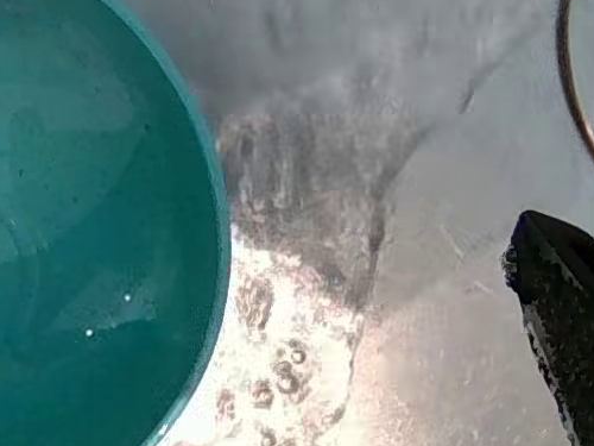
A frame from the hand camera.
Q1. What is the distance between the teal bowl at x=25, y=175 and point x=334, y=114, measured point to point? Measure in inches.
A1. About 2.9 inches

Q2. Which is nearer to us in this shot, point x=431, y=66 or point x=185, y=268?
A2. Point x=185, y=268

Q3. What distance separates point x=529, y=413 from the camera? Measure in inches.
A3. About 8.4 inches

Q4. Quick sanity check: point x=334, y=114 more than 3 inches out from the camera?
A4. Yes

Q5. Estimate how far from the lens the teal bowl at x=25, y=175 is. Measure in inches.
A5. About 6.6 inches

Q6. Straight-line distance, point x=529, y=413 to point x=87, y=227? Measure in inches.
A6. About 4.9 inches

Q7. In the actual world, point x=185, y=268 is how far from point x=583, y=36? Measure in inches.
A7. About 4.3 inches

